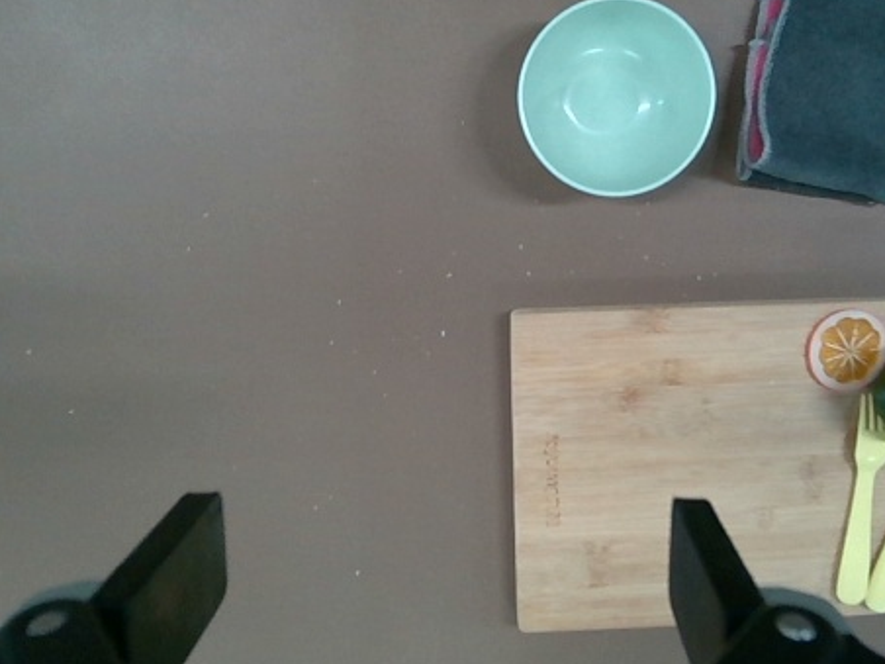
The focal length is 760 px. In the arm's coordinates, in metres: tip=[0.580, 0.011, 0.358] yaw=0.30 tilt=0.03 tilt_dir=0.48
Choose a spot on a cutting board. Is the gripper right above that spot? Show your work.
Cutting board: pixel (645, 404)
Where the gripper would land: (470, 269)
Offset right in the image ~ 0.118 m
Offset up in the image ~ -0.094 m
Image right, in the arm's axes = (cos(yaw), sin(yaw)) = (cos(0.30), sin(0.30)) = (0.955, 0.296)
Image up, in the arm's axes = (-sin(yaw), cos(yaw)) = (-0.296, 0.955)
Move = offset right * image right + offset up * image up = 0.118 * (0.955, 0.296) + (-0.094) * (-0.296, 0.955) = (0.141, -0.055) m
Goal = tip + move = (0.580, 0.011) + (0.141, -0.055) = (0.721, -0.044) m
Distance to move = sqrt(0.141**2 + (-0.055)**2) = 0.151 m
Lined up (within 0.02 m)? 0.151 >= 0.02, so no
